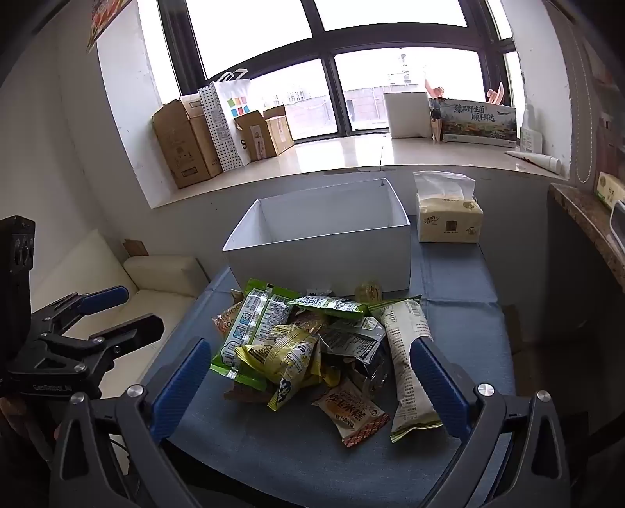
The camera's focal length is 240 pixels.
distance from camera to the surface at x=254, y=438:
237 millimeters
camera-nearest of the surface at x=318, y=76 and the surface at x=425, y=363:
the surface at x=425, y=363
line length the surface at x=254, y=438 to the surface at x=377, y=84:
1198 millimeters
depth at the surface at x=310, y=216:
525 millimeters
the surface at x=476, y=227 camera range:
381 millimeters
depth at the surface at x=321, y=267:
359 millimeters
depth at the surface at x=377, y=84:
775 millimeters
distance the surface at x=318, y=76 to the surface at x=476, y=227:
939 millimeters
